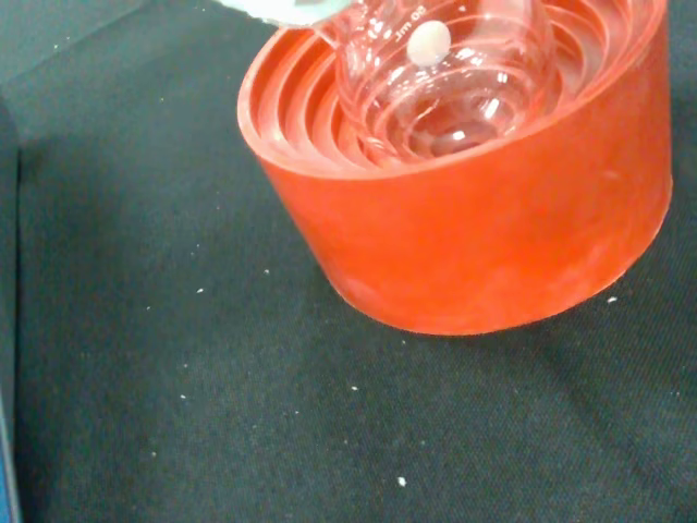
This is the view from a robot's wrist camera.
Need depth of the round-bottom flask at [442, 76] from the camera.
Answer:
148 mm
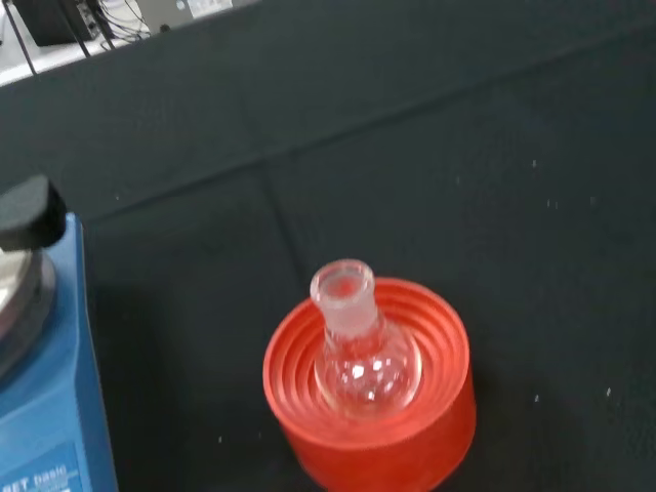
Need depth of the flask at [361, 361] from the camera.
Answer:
274 mm
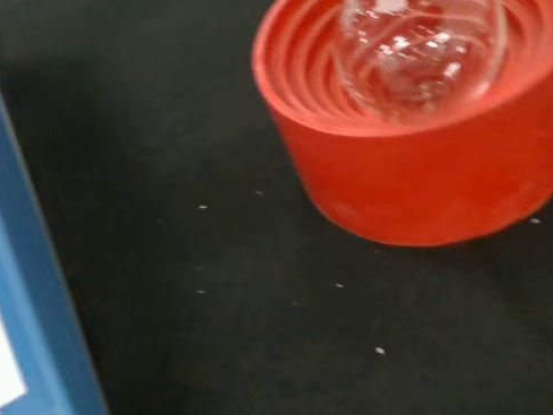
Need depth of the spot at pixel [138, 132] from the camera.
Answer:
282 mm
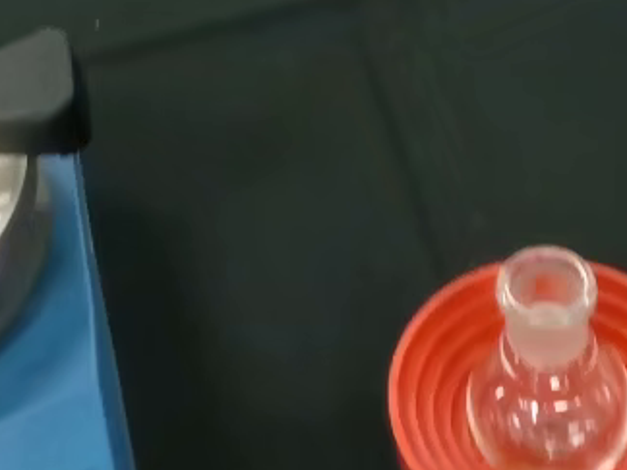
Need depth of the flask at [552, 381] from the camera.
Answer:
332 mm
